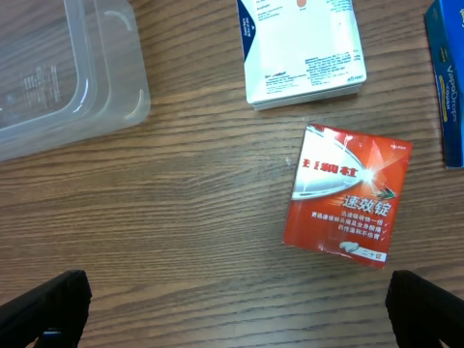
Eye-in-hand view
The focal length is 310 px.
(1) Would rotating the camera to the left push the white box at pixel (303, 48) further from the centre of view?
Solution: yes
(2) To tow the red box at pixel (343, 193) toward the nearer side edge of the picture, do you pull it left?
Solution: no
